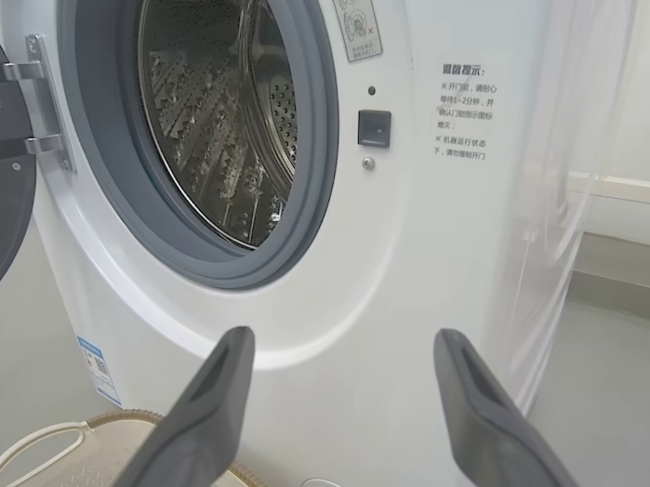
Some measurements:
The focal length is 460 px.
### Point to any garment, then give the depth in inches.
I can't see the garment here.

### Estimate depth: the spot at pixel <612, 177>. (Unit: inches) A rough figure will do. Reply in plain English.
It's 42 inches away.

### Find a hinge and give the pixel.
<33, 101>

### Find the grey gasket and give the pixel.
<107, 164>

